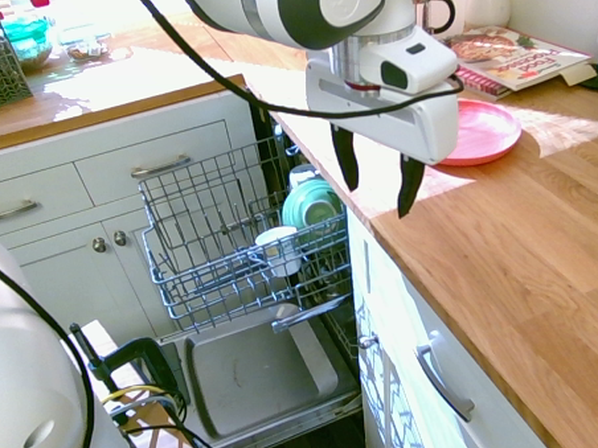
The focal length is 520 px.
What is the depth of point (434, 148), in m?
0.517
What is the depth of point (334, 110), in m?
0.607
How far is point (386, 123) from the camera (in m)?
0.552
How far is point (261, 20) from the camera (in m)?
0.428
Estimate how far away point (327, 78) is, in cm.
59.2
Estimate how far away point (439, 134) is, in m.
0.508
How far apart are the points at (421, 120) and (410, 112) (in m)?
0.017
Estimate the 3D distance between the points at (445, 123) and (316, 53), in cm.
18.8
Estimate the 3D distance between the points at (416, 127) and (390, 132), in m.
0.038
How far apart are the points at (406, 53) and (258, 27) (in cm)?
14.3
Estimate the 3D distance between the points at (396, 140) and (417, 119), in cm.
4.4
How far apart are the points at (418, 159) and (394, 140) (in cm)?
3.4
